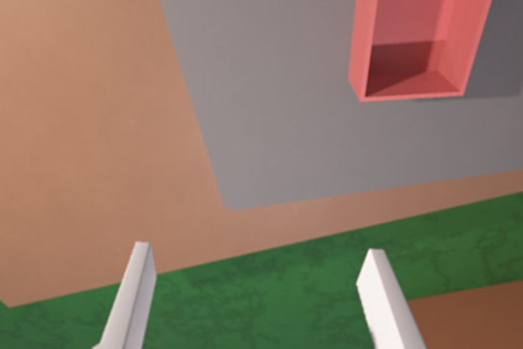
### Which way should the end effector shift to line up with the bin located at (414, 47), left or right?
Right, that's it.

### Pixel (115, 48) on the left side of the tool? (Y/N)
Y

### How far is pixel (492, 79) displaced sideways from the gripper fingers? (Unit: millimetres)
Approximately 289 mm to the right.

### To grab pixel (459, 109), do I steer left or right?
Easy: right.

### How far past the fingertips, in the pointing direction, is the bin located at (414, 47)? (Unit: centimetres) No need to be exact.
The bin located at (414, 47): 34 cm.

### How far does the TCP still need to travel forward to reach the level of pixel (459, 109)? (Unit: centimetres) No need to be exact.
Approx. 33 cm.

